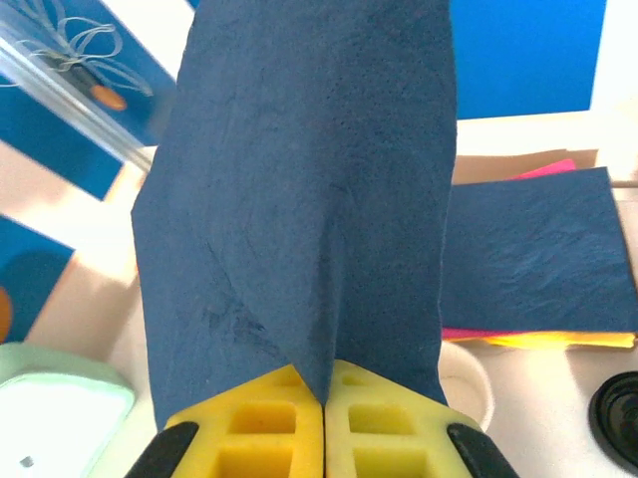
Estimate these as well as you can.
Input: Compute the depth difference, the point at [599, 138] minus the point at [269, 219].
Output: Relative to the camera, the point at [599, 138] is deeper than the point at [269, 219] by 370 mm.
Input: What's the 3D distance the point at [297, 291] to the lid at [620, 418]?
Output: The Euclidean distance from the point at [297, 291] to the lid at [620, 418] measures 431 mm.
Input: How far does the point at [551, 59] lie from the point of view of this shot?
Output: From the viewpoint of this photo, the point at [551, 59] is 393 mm away.
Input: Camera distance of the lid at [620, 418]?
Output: The photo places the lid at [620, 418] at a depth of 362 mm.
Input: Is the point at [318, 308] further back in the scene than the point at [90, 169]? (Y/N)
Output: N
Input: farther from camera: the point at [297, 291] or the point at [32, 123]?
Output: Of the point at [297, 291] and the point at [32, 123], the one sitting further away is the point at [32, 123].
